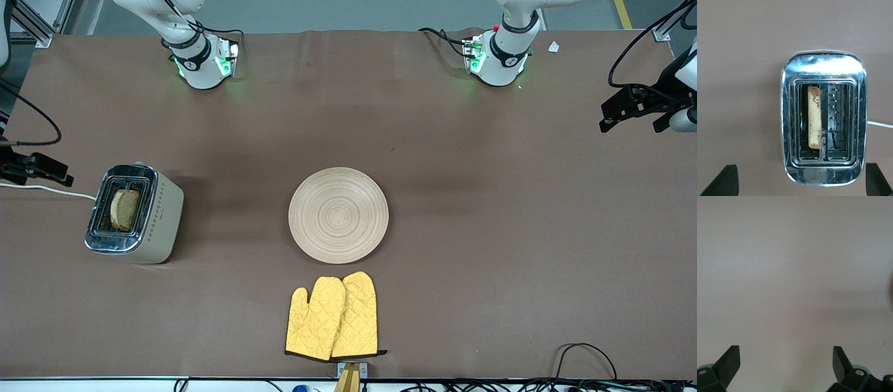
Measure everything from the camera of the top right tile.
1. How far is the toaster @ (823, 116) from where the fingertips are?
22.4 centimetres
